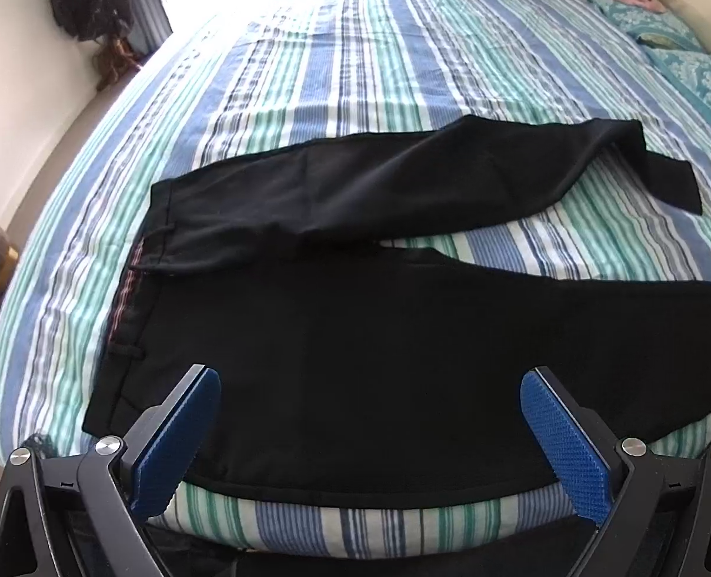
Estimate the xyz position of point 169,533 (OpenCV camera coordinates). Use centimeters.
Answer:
(-17.2, 22.8, 24.4)

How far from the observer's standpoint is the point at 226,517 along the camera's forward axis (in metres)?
0.243

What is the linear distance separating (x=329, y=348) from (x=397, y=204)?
16.0 centimetres

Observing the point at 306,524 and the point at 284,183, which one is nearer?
the point at 306,524

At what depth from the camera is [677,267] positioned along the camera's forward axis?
322 millimetres

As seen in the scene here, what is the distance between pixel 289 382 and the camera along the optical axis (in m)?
0.287

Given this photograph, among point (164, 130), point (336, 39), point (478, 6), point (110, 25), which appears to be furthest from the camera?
point (110, 25)

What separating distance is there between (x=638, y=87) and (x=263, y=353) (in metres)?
0.940

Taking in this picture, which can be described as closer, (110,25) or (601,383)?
(601,383)

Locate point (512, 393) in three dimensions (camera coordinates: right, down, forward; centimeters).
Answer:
(12.9, 8.9, 27.3)

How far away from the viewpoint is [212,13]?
0.913 meters

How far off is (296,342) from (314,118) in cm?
36.4

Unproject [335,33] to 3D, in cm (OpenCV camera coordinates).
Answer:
(-5.2, -58.6, 68.9)

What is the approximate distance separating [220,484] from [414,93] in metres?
0.592

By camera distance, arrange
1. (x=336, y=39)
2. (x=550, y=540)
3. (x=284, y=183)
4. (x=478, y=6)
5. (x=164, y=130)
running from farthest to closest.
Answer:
1. (x=478, y=6)
2. (x=336, y=39)
3. (x=164, y=130)
4. (x=284, y=183)
5. (x=550, y=540)

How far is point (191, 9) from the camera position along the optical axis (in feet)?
7.042

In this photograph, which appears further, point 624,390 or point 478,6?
point 478,6

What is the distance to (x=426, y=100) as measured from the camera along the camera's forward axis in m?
0.517

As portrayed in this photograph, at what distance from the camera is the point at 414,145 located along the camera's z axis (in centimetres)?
44.0

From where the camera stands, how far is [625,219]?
37.0 cm

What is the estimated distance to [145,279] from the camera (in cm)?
36.0

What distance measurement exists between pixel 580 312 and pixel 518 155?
24.1 centimetres

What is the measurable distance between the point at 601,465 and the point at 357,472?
0.725 ft
